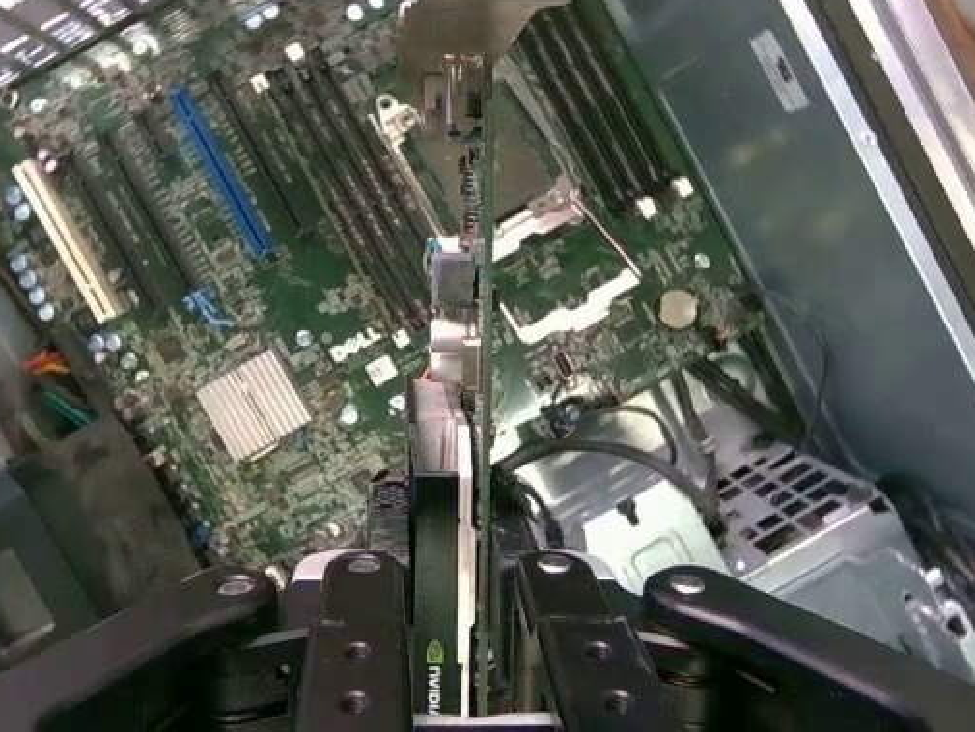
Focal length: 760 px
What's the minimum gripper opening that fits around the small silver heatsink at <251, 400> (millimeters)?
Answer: 45
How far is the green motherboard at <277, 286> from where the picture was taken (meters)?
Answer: 0.380
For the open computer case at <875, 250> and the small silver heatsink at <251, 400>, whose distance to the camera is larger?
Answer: small silver heatsink
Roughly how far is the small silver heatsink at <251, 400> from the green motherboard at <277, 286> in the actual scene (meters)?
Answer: 0.057
